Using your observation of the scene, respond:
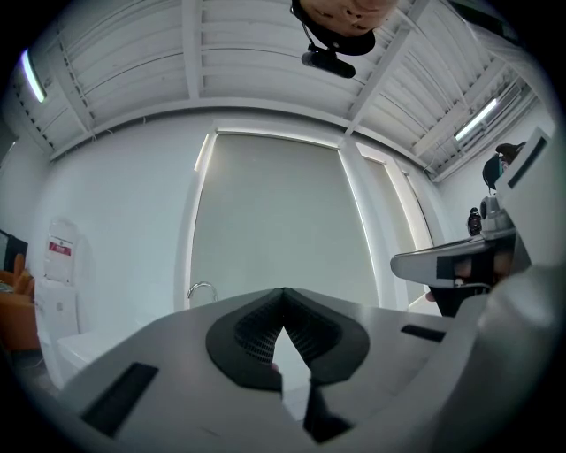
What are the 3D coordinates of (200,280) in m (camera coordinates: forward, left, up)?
(0.756, 0.533, -0.358)

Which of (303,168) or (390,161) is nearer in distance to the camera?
(303,168)

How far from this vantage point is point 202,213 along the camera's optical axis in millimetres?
915

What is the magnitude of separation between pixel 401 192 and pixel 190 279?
2.68m

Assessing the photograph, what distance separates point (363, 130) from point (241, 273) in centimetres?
221.9

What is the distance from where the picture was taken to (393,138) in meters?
1.63

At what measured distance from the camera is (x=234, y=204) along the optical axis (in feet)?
3.27

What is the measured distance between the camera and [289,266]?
921mm

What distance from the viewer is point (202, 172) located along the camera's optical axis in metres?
1.00

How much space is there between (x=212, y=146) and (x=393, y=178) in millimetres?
2536

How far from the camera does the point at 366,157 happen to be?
170.3cm

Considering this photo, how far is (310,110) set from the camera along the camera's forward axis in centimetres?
122.4

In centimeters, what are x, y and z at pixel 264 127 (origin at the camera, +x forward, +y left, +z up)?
(130.4, 19.3, 110.0)

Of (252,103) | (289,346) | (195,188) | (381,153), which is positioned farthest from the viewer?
(381,153)

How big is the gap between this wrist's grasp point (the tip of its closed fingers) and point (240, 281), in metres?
0.82

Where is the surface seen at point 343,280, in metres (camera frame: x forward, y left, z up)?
(0.972, -0.494, -0.441)

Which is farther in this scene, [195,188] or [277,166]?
[277,166]

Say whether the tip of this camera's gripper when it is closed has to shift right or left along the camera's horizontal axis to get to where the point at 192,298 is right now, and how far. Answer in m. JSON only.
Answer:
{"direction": "left", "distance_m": 0.579}

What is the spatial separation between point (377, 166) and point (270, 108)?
1746 millimetres

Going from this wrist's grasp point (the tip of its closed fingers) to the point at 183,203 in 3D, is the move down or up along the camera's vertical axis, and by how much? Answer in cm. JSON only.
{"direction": "up", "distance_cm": 18.9}

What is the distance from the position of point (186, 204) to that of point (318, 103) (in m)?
1.81

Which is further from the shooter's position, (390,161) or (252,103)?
(390,161)

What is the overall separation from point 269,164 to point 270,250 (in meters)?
0.83

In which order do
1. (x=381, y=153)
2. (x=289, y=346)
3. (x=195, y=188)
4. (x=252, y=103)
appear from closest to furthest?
1. (x=289, y=346)
2. (x=195, y=188)
3. (x=252, y=103)
4. (x=381, y=153)

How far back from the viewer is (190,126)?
99.6 cm

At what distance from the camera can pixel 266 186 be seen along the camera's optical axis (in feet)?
3.67

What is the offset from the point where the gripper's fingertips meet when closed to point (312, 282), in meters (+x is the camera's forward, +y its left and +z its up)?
(0.805, -0.215, -0.366)
